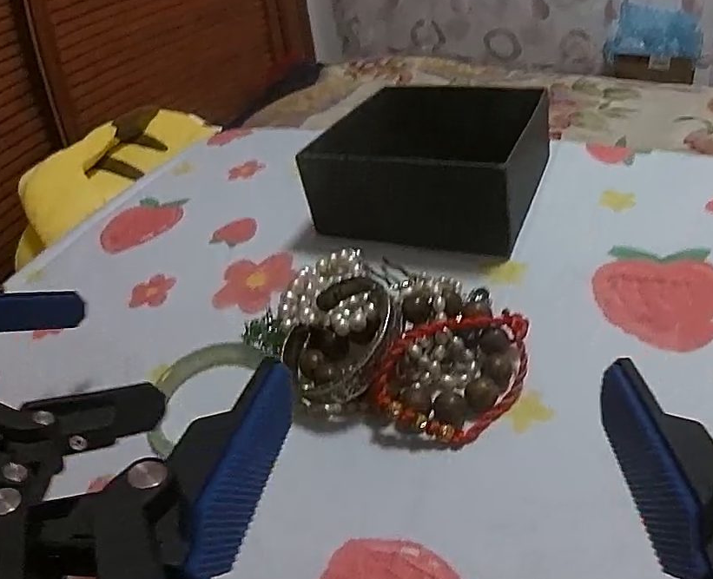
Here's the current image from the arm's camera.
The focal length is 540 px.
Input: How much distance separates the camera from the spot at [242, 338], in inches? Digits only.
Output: 11.0
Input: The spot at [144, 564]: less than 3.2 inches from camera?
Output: yes
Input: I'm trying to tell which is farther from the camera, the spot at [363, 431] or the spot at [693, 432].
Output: spot at [363, 431]
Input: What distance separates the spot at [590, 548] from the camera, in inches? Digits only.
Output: 6.1
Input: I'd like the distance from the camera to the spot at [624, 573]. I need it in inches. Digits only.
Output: 5.6
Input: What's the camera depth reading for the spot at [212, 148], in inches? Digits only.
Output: 20.6
